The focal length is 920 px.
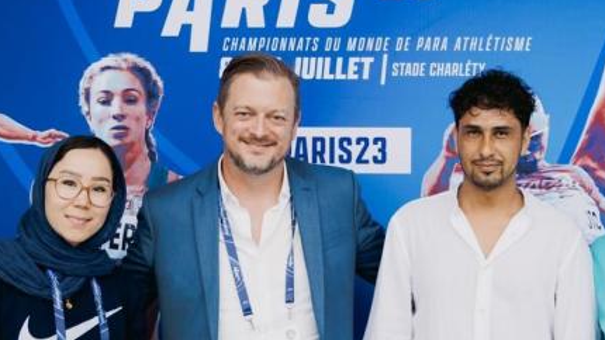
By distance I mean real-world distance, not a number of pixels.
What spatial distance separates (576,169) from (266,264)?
129 centimetres

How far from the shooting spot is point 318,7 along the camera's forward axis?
130 inches

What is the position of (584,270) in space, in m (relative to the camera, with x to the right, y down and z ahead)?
(0.72, 0.26, 2.35)

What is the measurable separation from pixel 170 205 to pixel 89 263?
31 cm

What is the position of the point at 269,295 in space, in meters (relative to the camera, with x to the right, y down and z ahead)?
(-0.09, 0.35, 2.51)

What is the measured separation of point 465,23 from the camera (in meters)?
3.26

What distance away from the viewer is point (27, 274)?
2.32m

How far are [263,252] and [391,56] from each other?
3.45 feet

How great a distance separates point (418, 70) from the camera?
3.27 m

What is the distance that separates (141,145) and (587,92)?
1.59 metres

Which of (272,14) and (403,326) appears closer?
(403,326)

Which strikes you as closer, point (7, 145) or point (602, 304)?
point (602, 304)

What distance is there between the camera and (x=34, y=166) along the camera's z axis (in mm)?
3411

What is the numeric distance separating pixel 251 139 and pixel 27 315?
0.74 metres

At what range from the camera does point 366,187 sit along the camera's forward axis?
3.27 m

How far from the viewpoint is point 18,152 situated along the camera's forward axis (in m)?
3.40

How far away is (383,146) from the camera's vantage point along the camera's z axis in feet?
10.7

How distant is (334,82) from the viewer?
3.30 meters

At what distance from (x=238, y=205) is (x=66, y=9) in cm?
124

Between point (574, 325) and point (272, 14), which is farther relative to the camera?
point (272, 14)

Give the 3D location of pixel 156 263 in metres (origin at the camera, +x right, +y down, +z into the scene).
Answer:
(-0.41, 0.26, 2.57)
